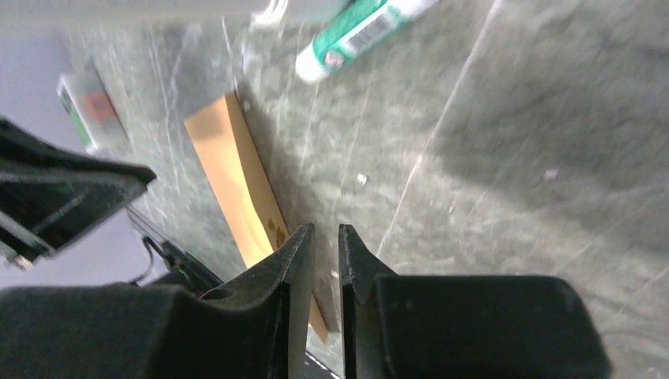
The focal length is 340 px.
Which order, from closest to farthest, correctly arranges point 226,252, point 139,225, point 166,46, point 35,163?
1. point 35,163
2. point 166,46
3. point 226,252
4. point 139,225

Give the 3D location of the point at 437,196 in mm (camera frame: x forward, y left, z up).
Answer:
(170, -48, -4)

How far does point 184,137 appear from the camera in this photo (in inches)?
14.15

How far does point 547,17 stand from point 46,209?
32.9cm

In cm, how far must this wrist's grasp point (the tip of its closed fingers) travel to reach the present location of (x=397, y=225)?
6.1

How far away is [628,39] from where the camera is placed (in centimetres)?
10.1

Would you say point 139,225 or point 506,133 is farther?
point 139,225

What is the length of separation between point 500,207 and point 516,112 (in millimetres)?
42

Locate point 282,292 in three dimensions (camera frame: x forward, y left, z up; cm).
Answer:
(7.5, 1.3, -2.3)

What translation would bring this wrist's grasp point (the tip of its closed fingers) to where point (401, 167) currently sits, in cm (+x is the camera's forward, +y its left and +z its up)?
(2.9, -3.7, 2.9)

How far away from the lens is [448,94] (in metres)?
0.145

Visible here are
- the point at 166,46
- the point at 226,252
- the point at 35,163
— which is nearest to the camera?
the point at 35,163

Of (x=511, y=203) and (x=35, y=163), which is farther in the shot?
(x=35, y=163)

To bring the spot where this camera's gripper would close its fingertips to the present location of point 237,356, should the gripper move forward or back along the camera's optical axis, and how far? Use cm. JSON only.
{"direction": "back", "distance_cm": 9.9}

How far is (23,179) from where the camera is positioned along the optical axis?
23.7 centimetres

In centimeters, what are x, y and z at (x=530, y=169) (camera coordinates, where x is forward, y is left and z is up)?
(13.4, -7.5, 0.7)

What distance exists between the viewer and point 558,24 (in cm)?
11.1

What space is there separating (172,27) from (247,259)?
0.231m

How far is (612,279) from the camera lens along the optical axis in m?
0.130

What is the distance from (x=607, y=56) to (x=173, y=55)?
0.313m

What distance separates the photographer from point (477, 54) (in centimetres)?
13.1

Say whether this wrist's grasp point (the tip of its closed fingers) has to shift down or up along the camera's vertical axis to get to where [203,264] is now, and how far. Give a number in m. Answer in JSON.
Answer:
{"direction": "down", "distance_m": 0.094}

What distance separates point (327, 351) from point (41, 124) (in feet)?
2.019

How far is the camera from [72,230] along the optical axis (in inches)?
10.42

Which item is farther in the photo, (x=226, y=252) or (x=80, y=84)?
(x=80, y=84)

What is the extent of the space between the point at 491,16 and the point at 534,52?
0.80 inches

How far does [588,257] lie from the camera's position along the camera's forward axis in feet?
0.433
